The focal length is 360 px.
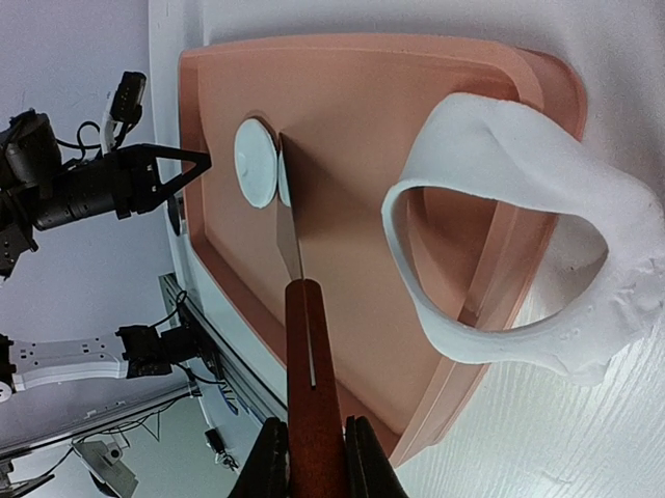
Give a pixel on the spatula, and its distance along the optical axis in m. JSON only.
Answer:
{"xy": [310, 363], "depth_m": 0.108}

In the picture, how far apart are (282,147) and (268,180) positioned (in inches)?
0.94

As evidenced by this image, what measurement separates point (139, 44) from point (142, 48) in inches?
0.44

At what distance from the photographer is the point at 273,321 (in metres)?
0.297

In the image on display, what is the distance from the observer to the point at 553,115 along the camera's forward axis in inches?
3.19

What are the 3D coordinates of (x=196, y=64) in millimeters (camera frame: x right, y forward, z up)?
(-126, 306, 182)

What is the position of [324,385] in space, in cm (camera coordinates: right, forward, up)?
(0.0, 10.0, -4.0)

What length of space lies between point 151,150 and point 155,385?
0.684 meters

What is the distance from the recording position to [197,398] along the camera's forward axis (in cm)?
89.7

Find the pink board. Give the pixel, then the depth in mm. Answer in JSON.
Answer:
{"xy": [364, 104], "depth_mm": 161}

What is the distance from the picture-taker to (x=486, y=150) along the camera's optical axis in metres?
0.090

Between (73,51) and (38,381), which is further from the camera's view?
(73,51)

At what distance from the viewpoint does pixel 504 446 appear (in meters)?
0.155

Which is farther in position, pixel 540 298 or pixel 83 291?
pixel 83 291

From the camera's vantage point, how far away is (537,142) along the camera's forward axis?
0.260ft

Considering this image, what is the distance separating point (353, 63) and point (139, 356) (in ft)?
1.766

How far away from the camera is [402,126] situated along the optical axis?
5.79 inches

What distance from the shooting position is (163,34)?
454mm

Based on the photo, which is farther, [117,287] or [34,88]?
[117,287]
